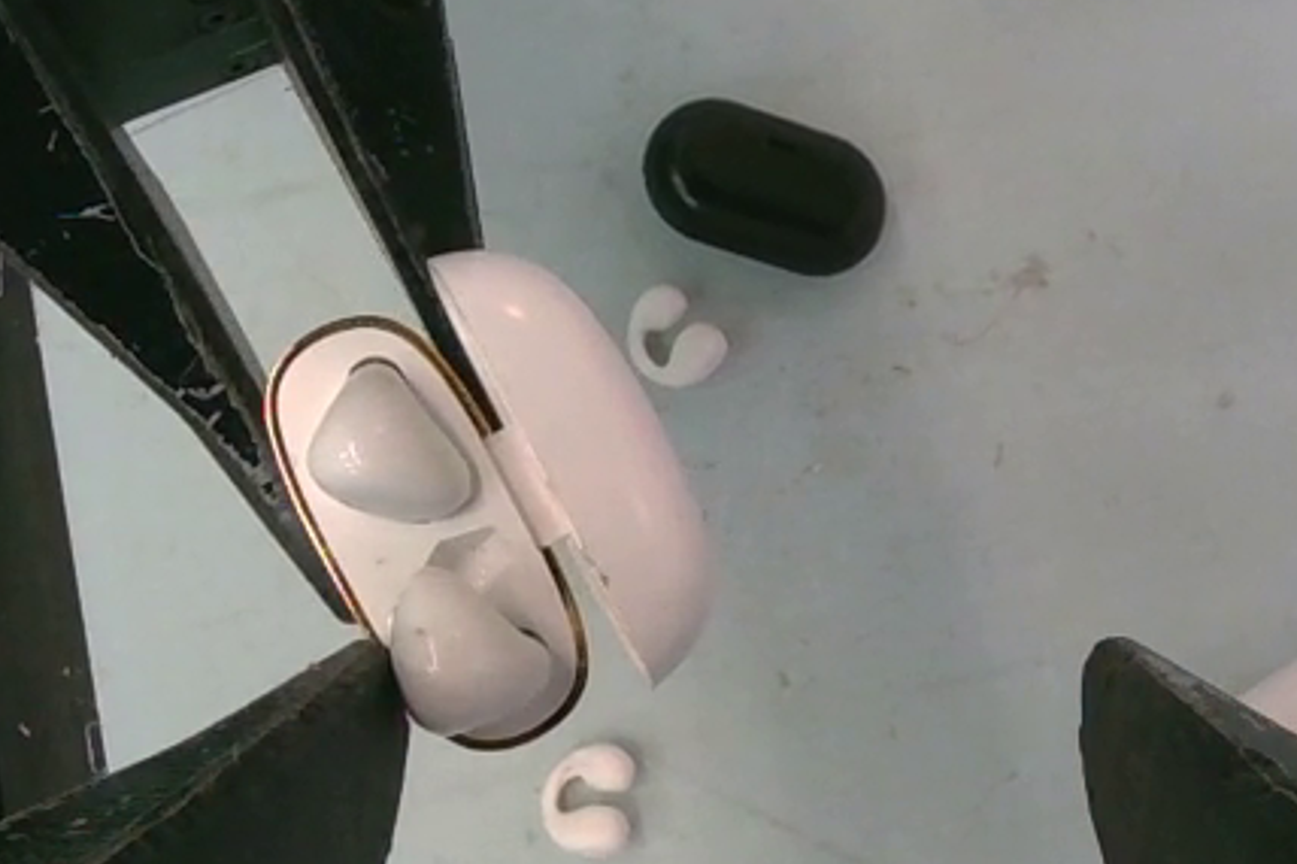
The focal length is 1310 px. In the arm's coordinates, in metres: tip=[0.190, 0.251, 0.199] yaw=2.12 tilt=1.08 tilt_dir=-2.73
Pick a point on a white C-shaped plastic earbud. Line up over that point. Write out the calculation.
White C-shaped plastic earbud: at (586, 829)
Going straight down, the gripper lands at: (567, 715)
Offset right in the image ≈ 0.004 m
Offset up in the image ≈ -0.028 m
Image right, in the arm's axes = (cos(yaw), sin(yaw)) = (cos(2.12), sin(2.12)) = (-0.522, 0.853)
Image up, in the arm's axes = (-sin(yaw), cos(yaw)) = (-0.853, -0.522)
Move = offset right * image right + offset up * image up = 0.004 * (-0.522, 0.853) + (-0.028) * (-0.853, -0.522) = (0.022, 0.018) m
Goal = tip + move = (0.190, 0.251) + (0.022, 0.018) = (0.212, 0.269) m
Distance to move = sqrt(0.022^2 + 0.018^2) = 0.028 m
Lined up to begin with (within 0.02 m)? 0.028 >= 0.02, so no
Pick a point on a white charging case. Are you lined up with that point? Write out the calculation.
White charging case: at (577, 495)
Going straight down, the gripper lands at: (567, 715)
Offset right in the image ≈ -0.020 m
Offset up in the image ≈ 0.017 m
Image right, in the arm's axes = (cos(yaw), sin(yaw)) = (cos(2.12), sin(2.12)) = (-0.522, 0.853)
Image up, in the arm's axes = (-sin(yaw), cos(yaw)) = (-0.853, -0.522)
Move = offset right * image right + offset up * image up = -0.020 * (-0.522, 0.853) + 0.017 * (-0.853, -0.522) = (-0.004, -0.026) m
Goal = tip + move = (0.190, 0.251) + (-0.004, -0.026) = (0.186, 0.225) m
Distance to move = sqrt((-0.004)^2 + (-0.026)^2) = 0.026 m
Lined up (within 0.02 m)? 0.026 >= 0.02, so no
